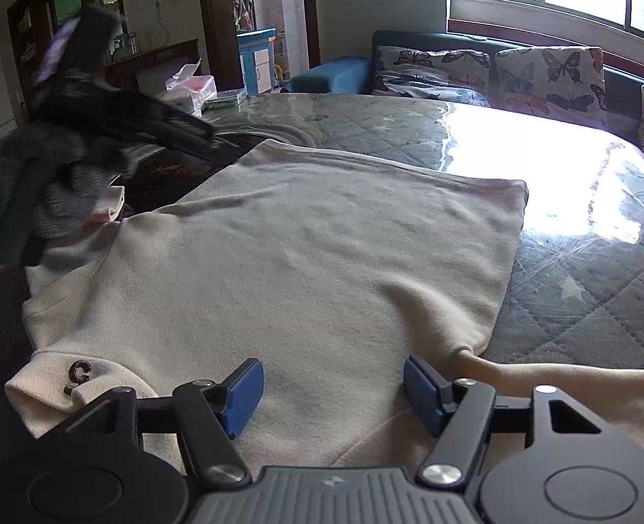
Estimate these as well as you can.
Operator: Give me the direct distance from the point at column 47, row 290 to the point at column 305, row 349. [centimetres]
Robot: I get 19 cm.
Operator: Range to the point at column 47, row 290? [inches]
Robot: That's 8 in.
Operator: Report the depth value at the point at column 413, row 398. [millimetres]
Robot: That's 124 mm.
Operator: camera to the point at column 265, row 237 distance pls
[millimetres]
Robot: The depth is 257 mm.
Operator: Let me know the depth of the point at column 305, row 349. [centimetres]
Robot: It's about 18 cm away.
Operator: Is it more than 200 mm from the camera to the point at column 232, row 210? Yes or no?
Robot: Yes
